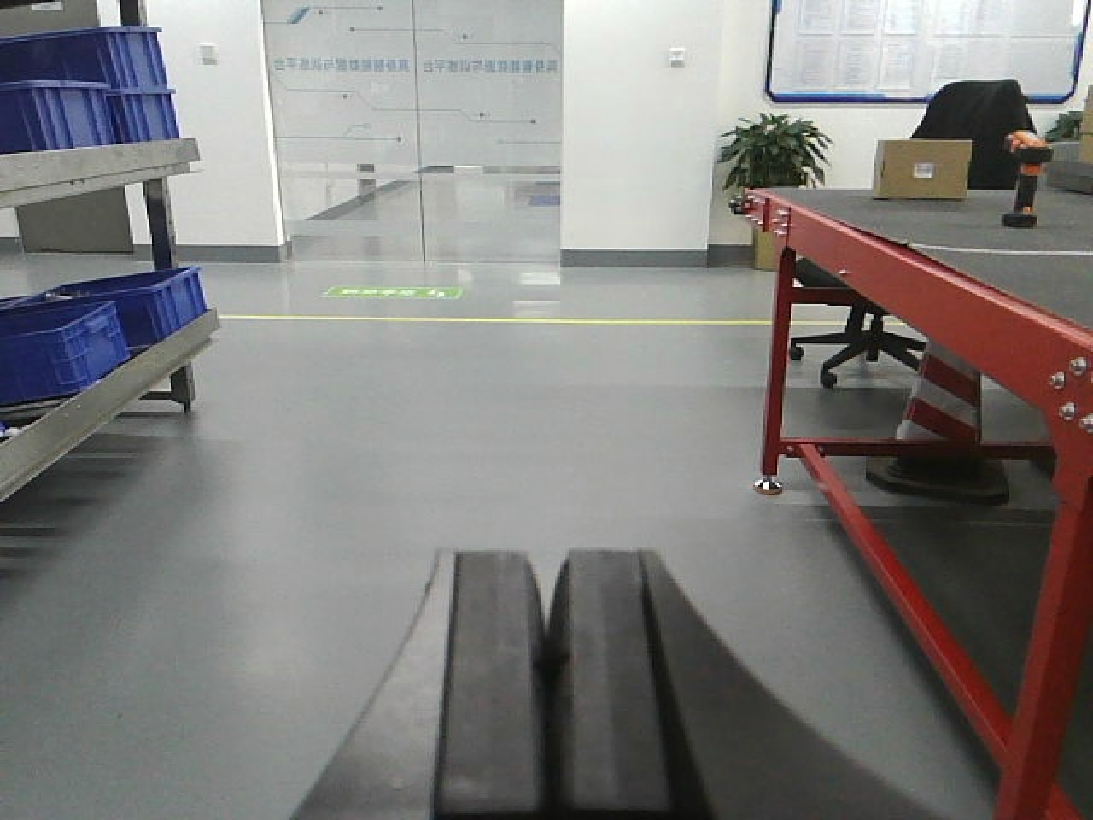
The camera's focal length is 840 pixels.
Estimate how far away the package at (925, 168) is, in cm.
221.9
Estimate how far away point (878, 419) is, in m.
2.83
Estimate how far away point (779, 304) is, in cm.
217.7
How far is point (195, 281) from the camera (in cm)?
263.9
